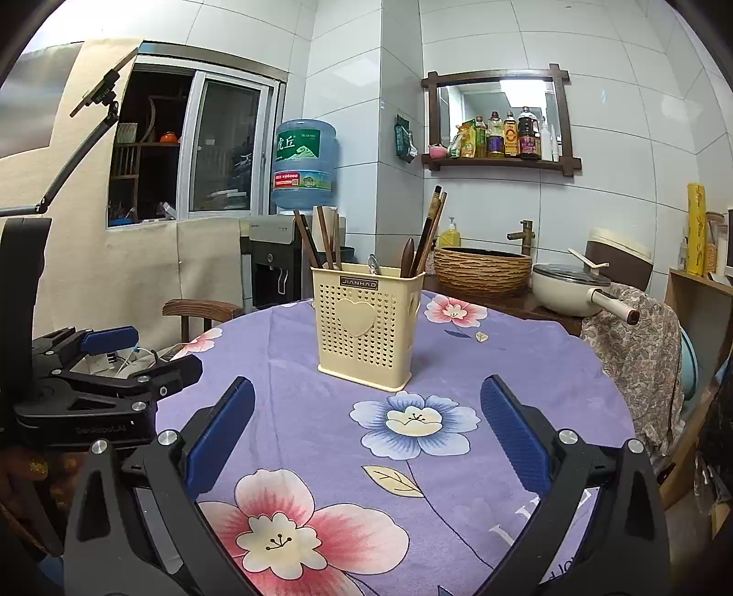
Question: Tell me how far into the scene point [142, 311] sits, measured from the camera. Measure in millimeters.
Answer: 835 millimeters

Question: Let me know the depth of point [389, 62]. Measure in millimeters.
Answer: 966 millimeters

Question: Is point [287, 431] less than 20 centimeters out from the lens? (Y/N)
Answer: N

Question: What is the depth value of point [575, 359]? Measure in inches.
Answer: 15.2 inches

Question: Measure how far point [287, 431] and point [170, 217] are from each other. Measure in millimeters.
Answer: 1095 millimeters

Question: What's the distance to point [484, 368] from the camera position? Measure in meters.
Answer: 0.415 meters

